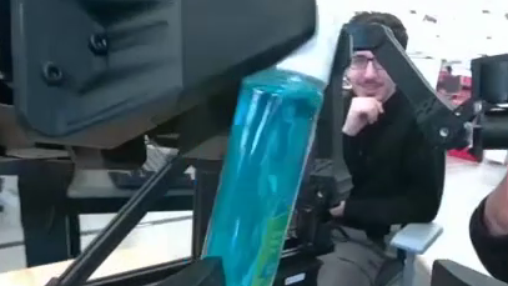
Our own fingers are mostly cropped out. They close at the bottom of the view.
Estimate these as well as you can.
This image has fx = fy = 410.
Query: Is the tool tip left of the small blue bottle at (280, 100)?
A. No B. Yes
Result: A.
